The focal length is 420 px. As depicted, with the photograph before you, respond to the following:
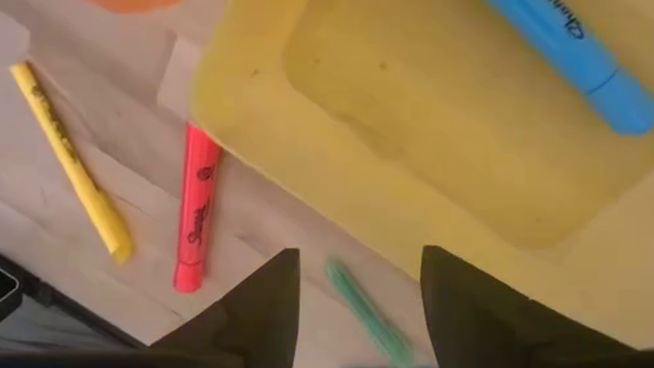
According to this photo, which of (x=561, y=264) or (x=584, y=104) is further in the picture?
(x=561, y=264)

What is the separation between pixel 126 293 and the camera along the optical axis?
312 millimetres

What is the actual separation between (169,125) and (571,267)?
0.753 ft

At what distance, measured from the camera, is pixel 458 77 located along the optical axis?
190 mm

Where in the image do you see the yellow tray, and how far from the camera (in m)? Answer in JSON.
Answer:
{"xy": [300, 125], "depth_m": 0.220}

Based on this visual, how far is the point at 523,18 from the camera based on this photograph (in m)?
0.160

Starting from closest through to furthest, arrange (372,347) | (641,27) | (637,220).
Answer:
(641,27), (637,220), (372,347)

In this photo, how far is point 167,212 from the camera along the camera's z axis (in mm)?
268

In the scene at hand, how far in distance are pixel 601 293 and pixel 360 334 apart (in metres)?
0.141

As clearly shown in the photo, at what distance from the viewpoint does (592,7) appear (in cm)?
16.6

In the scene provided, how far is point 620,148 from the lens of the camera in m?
0.186

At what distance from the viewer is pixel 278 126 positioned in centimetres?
22.3

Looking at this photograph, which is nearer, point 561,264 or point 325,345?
point 561,264

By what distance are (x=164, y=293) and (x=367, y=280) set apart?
15.1 centimetres

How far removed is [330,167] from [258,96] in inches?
2.07

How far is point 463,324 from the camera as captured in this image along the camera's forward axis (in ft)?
0.267

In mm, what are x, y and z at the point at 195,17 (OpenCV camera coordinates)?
(-65, -82, 208)

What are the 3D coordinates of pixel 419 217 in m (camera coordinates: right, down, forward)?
(0.049, 0.018, 0.226)
